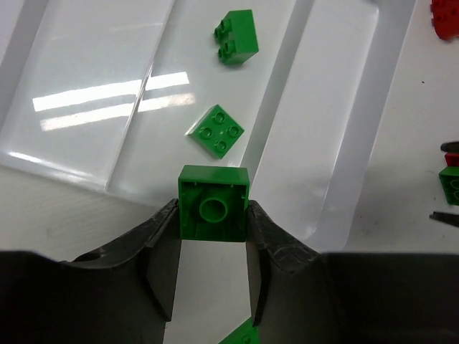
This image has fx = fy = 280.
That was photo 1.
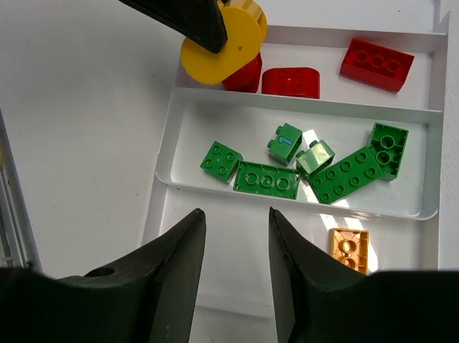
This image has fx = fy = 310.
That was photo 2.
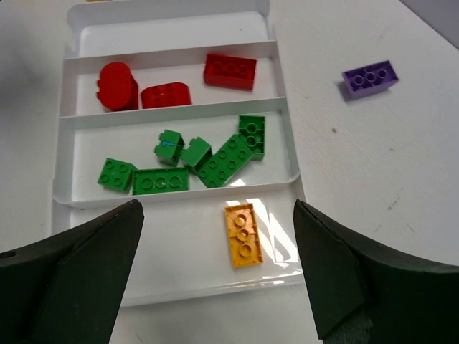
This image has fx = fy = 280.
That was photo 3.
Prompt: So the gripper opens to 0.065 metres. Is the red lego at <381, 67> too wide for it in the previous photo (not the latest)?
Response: no

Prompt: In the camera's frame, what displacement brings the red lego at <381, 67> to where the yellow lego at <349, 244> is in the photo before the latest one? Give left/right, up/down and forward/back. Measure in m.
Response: left by 0.039 metres, then down by 0.173 metres, then back by 0.021 metres

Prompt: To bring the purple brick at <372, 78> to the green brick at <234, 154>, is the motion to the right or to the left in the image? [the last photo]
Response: left

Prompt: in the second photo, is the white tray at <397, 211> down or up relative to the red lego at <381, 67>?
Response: down

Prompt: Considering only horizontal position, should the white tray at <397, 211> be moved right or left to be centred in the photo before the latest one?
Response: left

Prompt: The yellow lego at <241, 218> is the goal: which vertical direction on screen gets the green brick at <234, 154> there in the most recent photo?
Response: down

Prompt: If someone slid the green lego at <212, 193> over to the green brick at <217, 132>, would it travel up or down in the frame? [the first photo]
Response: up

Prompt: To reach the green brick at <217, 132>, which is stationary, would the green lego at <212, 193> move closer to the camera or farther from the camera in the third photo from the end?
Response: farther

